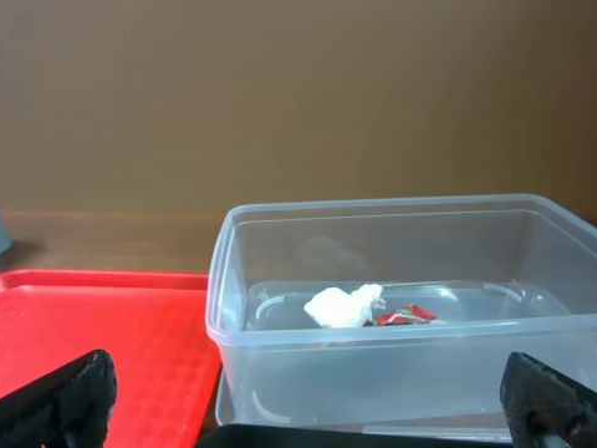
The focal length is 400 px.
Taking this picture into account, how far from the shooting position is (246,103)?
0.560 metres

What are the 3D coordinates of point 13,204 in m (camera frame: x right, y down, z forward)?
(-0.462, -0.031, 0.660)

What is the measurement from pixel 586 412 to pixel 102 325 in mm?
406

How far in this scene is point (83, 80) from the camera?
563 mm

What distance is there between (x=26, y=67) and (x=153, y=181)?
224 millimetres

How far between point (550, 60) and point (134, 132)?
1.882 feet

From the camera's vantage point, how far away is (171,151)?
59.9 centimetres

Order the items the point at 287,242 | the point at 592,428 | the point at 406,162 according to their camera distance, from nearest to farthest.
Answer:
1. the point at 592,428
2. the point at 287,242
3. the point at 406,162

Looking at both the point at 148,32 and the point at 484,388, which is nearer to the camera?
the point at 484,388

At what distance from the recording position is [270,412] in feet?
0.921

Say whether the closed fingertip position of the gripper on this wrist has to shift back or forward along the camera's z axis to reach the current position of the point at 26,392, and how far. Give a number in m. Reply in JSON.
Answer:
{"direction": "back", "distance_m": 0.024}

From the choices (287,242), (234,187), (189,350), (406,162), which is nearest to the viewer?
(189,350)

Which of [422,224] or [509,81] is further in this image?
[509,81]

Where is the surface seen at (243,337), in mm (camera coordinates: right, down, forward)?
(-32, 65, 233)

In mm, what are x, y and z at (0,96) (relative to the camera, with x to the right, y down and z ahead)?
(-426, -183, 583)

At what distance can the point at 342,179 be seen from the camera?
23.55 inches

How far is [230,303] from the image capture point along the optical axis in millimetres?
304

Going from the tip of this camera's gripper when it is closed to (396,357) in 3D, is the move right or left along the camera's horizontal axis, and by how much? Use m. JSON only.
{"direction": "right", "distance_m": 0.058}

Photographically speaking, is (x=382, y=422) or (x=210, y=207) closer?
(x=382, y=422)

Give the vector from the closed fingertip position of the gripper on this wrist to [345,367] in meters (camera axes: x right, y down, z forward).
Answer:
(0.027, 0.054, 0.154)

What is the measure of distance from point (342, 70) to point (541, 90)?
0.265 meters

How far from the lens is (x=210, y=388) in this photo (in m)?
0.310

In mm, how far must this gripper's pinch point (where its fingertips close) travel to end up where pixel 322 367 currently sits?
163

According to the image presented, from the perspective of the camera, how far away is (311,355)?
24.2 centimetres

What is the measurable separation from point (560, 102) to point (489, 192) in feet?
0.485

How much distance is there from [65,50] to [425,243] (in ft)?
1.743

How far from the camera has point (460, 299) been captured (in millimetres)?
411
